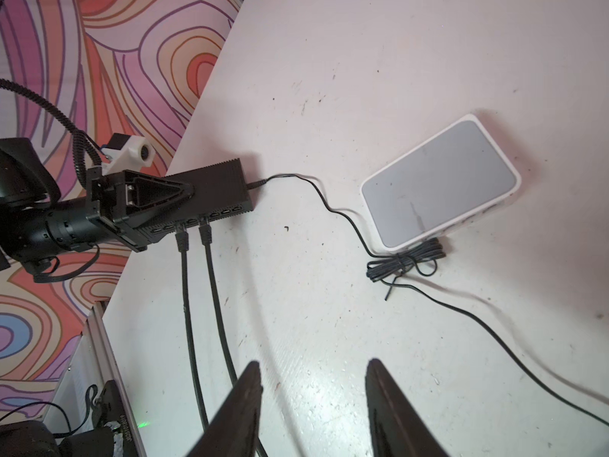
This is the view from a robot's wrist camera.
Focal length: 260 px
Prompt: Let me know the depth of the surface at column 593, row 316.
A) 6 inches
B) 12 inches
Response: A) 6 inches

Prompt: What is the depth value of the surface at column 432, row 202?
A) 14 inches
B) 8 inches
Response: B) 8 inches

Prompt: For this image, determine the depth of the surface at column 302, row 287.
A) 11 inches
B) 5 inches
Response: A) 11 inches

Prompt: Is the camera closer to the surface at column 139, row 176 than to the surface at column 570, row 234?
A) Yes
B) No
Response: B) No

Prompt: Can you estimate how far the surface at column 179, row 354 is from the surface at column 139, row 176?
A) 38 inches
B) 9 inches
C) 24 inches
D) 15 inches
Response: B) 9 inches

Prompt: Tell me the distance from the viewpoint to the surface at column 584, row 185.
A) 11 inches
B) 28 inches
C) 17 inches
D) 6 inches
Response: D) 6 inches

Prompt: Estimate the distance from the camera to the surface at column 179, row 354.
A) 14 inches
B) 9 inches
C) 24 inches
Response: A) 14 inches

